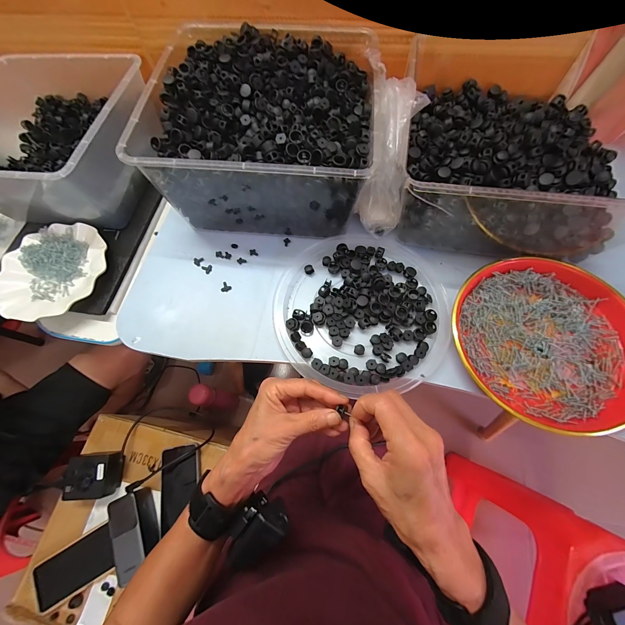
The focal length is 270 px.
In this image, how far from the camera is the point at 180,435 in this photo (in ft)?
1.89

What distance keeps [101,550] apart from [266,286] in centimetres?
58.0

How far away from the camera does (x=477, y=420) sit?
0.94 metres

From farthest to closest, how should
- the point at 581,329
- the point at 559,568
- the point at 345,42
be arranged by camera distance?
1. the point at 559,568
2. the point at 345,42
3. the point at 581,329

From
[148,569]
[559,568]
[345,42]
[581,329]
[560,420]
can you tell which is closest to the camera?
[148,569]

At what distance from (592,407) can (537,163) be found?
301mm

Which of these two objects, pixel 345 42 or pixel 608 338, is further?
pixel 345 42

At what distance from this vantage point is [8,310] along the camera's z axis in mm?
437

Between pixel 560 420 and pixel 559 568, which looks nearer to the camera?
pixel 560 420

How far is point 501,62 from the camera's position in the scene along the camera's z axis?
415mm

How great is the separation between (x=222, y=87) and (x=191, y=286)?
0.922 ft

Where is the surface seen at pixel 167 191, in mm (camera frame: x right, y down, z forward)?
(-195, -162, 368)

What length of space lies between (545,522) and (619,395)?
0.38 meters

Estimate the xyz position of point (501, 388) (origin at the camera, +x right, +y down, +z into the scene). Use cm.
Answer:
(23.2, 9.3, 33.6)

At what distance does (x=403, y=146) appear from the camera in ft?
1.02

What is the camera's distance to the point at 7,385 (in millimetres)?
840

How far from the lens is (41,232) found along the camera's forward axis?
1.623 ft

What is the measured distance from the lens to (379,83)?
35.2cm

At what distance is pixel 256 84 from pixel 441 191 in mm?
296

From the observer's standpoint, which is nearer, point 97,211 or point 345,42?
point 345,42

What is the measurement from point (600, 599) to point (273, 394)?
62.0cm

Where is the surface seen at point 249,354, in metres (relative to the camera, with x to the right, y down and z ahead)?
(-0.085, 0.057, 0.369)

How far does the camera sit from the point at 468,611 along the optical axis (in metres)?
0.20
